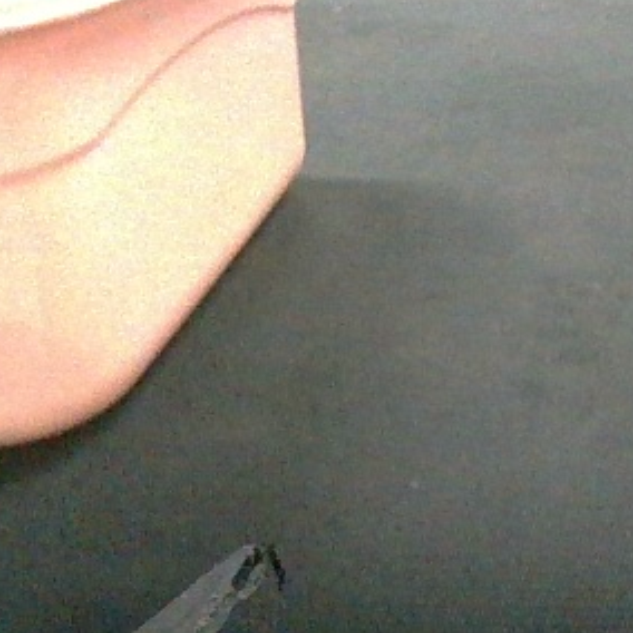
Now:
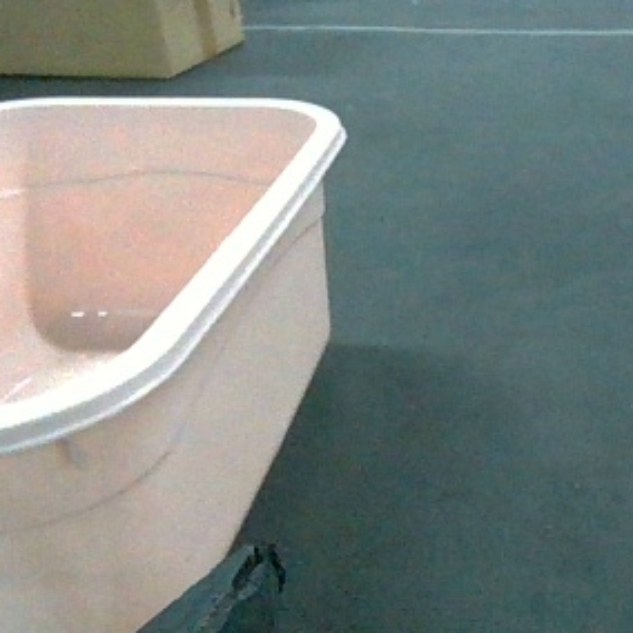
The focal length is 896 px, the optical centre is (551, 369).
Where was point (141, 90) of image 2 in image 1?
out of view
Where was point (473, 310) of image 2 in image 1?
[463, 156]
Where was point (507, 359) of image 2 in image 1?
[499, 192]
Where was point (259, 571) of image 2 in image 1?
on the gripper
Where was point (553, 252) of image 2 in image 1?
[551, 113]
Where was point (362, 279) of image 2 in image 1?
[342, 133]
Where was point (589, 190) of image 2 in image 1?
[589, 68]
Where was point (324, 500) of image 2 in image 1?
[289, 302]
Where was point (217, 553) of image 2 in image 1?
[157, 327]
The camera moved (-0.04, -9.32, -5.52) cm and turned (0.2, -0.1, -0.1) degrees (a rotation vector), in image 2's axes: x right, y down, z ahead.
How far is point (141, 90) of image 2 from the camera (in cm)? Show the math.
Match in image 1: out of view, so can't triangulate
Depth by eye ≈ 113.8 cm
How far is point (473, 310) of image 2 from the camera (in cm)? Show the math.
Match in image 1: (463, 156)
Lens distortion: small
Without the rotation = (463, 156) rotated by (-0.2, 0.1, 0.1) degrees = (465, 159)
Disparity in y = 159 - 310 = -151 px
Pixels from centre = 159 - 369 = -210 px
Depth = (focal length * move down - pixels from centre * move ahead) / disparity = (896 * (-9.32) - (-210) * (-5.52)) / (-151) = (-8350.72 - 1159.2) / (-151) = -9509.92 / (-151) = 63.0 cm
